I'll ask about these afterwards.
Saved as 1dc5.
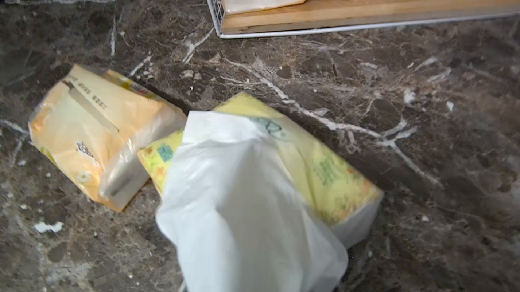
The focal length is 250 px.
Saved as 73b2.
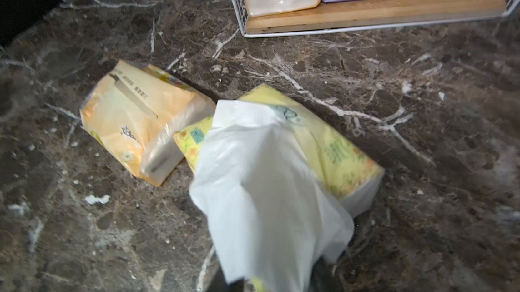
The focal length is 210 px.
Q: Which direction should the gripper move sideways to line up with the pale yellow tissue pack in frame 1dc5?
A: Left.
